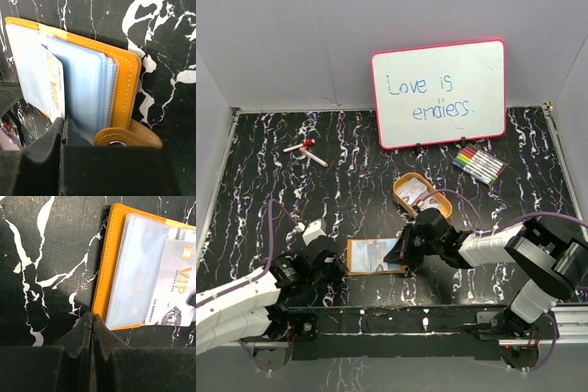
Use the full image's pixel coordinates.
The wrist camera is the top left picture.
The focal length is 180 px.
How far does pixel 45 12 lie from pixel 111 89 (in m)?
0.09

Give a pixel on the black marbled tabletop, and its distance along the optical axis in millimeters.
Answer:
[193,122], 88 millimeters

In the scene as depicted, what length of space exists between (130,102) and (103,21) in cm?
4.9

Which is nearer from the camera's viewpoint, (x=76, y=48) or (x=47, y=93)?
(x=76, y=48)

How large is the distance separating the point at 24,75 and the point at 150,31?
0.479 ft

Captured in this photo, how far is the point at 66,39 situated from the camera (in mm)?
121

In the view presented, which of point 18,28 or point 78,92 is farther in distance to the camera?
point 18,28

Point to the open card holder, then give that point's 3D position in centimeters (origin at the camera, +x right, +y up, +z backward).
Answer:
(124, 81), at (1.4, 0.9, -9.8)

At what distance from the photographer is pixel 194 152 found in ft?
0.31

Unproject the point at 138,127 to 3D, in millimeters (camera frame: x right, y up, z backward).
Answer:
(23, -17, -107)

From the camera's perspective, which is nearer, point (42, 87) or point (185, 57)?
point (185, 57)

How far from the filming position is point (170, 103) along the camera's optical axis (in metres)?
0.09

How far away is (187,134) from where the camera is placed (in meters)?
0.09

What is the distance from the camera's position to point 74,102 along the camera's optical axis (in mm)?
131

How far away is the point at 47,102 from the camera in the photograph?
0.17 m

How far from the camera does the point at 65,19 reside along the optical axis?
123 mm

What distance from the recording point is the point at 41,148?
0.08 meters

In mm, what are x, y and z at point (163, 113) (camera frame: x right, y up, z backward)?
(34, -8, -98)
